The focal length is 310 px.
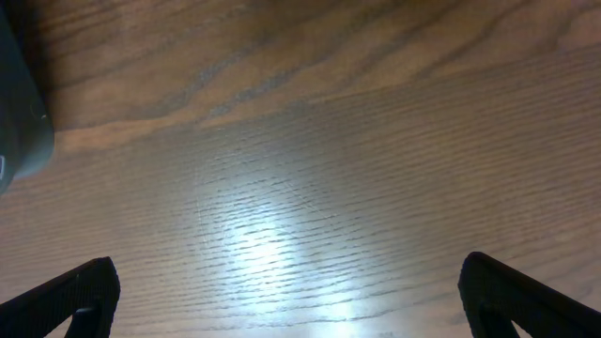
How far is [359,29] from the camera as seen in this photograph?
178mm

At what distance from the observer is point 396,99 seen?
0.610 ft

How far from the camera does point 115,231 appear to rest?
23.1 centimetres

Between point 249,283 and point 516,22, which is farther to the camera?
point 249,283

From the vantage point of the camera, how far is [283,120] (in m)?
0.196

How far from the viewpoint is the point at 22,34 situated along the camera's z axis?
0.648ft

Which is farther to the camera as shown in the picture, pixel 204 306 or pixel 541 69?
pixel 204 306

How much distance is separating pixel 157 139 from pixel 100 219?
8.2 centimetres

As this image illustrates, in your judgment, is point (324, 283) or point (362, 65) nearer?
point (362, 65)

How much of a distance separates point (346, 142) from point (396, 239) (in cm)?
7.8

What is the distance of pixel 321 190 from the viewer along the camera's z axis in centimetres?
20.6

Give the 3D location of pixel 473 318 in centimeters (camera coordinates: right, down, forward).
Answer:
(4.6, 4.0, 8.0)

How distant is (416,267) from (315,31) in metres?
0.172

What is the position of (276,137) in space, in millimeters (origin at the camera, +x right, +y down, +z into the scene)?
(-14, -20, 200)

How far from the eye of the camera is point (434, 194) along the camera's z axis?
0.200m

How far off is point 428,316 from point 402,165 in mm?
119

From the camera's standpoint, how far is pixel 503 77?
0.177 metres
